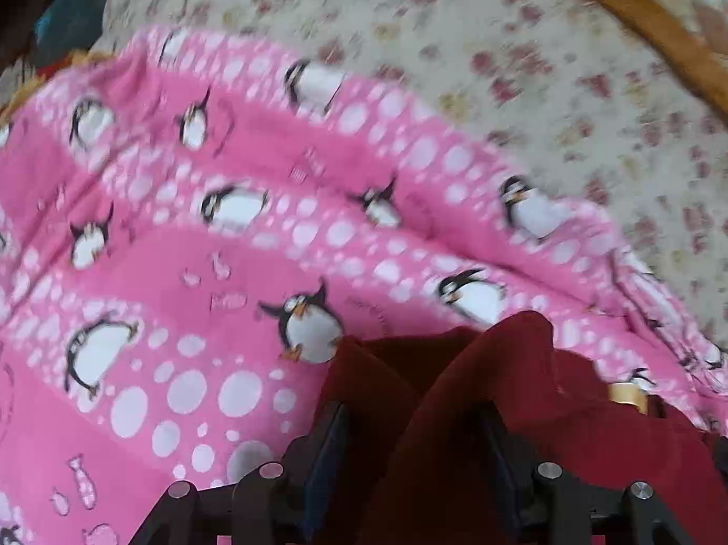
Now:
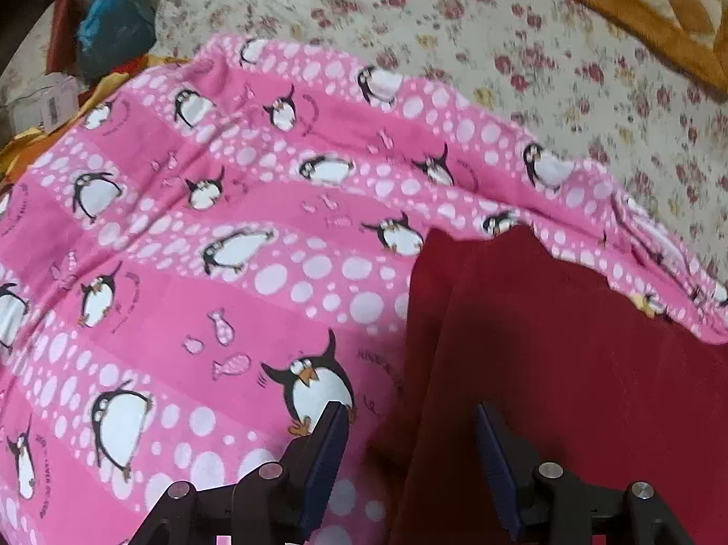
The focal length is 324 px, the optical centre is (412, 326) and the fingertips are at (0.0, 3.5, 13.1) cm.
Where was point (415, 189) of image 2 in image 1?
[346, 236]
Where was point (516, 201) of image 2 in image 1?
[485, 255]
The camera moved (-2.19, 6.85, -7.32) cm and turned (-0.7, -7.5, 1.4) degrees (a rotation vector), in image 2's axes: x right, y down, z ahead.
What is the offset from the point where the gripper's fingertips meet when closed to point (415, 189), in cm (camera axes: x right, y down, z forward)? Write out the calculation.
Same point in image 1: (346, 236)
Lens distortion: too large to triangulate
Depth ≈ 29.3 cm
Right of the camera ≈ 0.3 cm
Down from the camera ≈ -13.2 cm
Offset = (right, down, depth) - fingertips = (0.3, -13.2, 29.3) - (0.0, 3.5, 13.1) = (0.3, -16.7, 16.2) cm
Between the fingers? no
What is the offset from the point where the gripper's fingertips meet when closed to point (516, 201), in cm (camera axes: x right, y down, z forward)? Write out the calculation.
Same point in image 1: (485, 255)
Lens distortion: too large to triangulate
Depth ≈ 30.1 cm
Right of the camera ≈ 10.6 cm
Down from the camera ≈ -12.8 cm
Offset = (right, down, depth) - fingertips = (10.6, -12.8, 30.1) - (0.0, 3.5, 13.1) = (10.6, -16.3, 17.0) cm
Between the fingers? no
